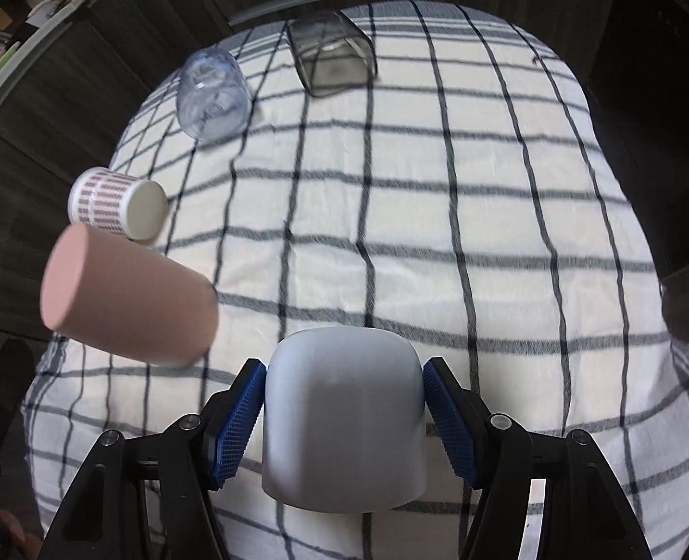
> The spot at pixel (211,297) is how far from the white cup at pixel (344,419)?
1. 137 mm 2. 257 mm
1. 137 mm
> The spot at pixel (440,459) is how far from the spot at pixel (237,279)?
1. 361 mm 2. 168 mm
2. 168 mm
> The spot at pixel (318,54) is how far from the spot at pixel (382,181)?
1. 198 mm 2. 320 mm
1. 198 mm
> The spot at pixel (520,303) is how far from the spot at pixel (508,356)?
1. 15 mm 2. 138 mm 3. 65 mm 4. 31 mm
4. 31 mm
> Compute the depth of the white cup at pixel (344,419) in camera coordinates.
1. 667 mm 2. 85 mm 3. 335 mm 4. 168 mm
2. 85 mm
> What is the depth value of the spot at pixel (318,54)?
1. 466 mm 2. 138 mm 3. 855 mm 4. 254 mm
4. 254 mm
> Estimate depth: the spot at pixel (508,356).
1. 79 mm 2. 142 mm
2. 142 mm
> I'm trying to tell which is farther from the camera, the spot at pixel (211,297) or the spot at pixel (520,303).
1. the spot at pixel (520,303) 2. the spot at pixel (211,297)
2. the spot at pixel (211,297)
